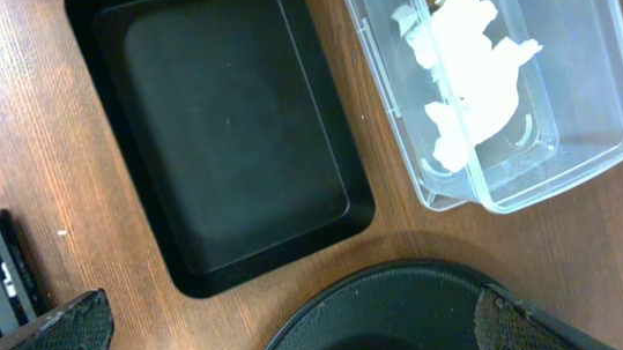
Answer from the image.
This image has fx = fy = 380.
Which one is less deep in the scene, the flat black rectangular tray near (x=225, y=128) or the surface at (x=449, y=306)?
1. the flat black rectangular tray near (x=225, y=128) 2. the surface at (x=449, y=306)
1
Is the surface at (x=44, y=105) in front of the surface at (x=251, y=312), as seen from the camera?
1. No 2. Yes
2
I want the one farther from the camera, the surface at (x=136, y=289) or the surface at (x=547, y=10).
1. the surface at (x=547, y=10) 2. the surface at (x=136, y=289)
1
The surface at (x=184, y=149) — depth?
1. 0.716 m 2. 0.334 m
2
